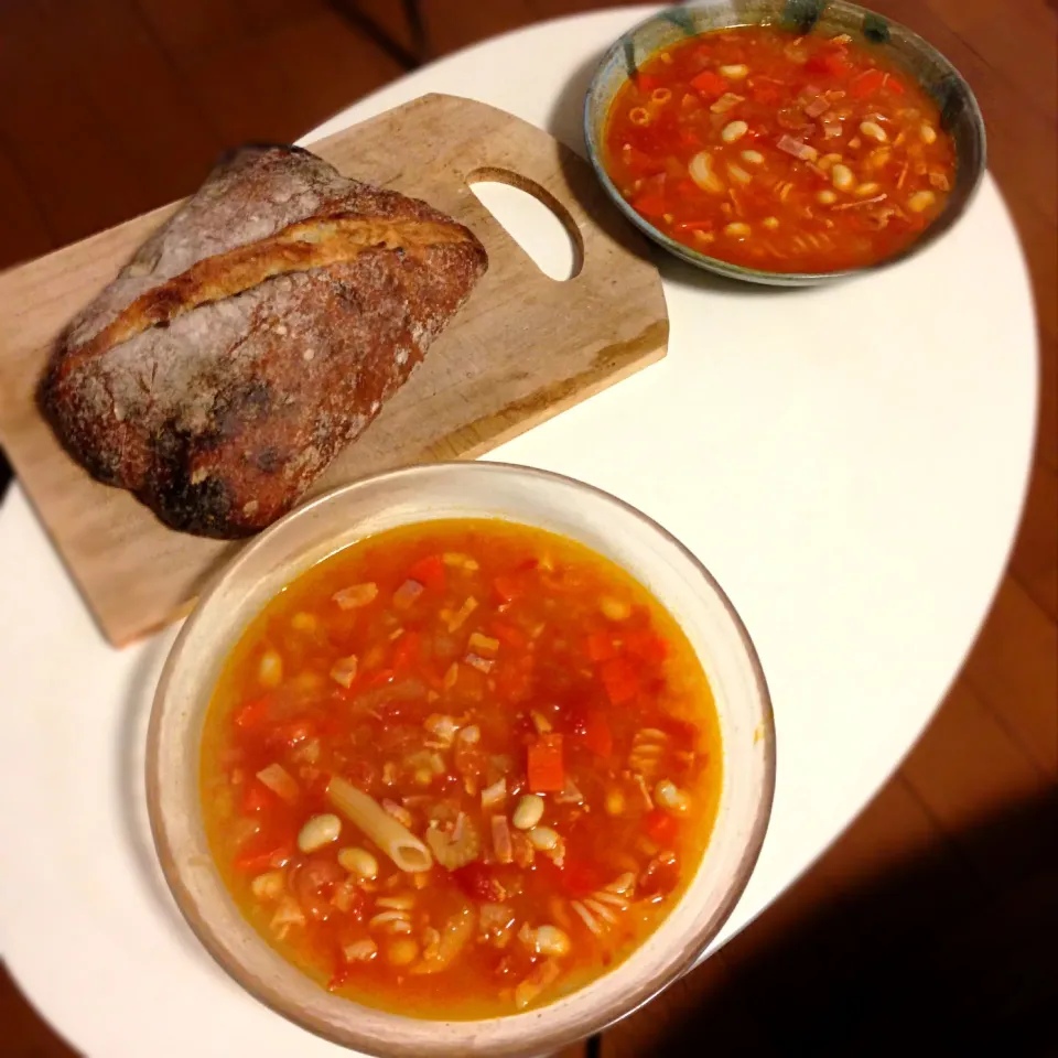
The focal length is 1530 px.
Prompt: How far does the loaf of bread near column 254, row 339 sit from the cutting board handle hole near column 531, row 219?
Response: 14.3 centimetres

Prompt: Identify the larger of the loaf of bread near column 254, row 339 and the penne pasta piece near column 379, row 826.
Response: the loaf of bread

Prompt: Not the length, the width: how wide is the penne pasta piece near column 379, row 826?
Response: 0.9 centimetres

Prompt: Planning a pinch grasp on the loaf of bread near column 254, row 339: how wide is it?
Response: 9.9 centimetres

